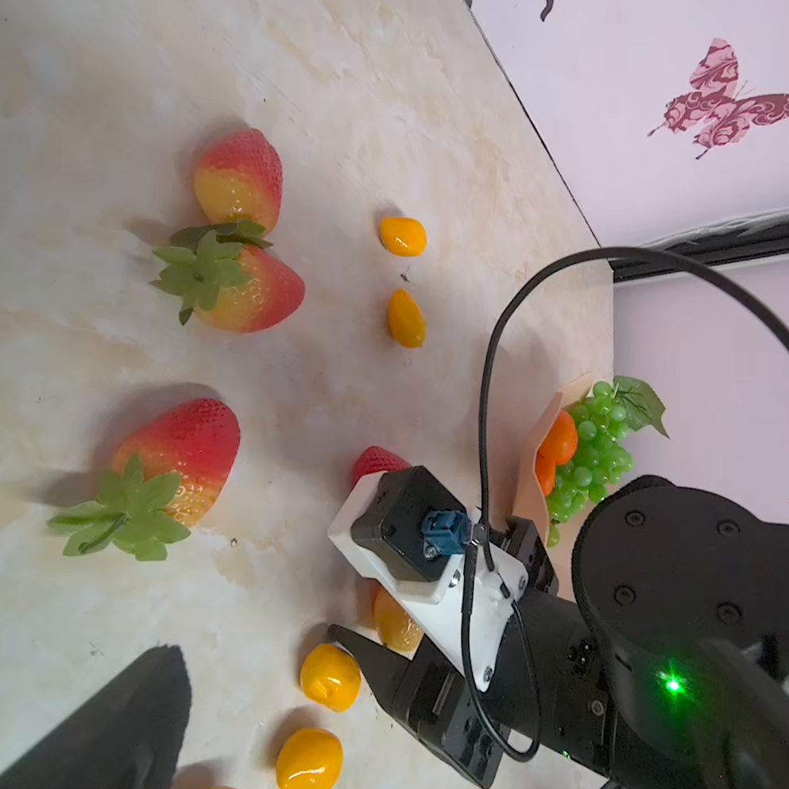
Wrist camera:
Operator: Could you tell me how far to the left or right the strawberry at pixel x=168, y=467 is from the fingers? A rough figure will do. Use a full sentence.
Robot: Taken left-right from the claw, the strawberry at pixel x=168, y=467 is located 9 centimeters left.
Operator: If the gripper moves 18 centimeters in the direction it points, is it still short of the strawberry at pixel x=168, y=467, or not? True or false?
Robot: false
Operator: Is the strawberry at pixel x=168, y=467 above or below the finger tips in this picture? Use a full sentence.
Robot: In the picture, the strawberry at pixel x=168, y=467 is above the finger tips.
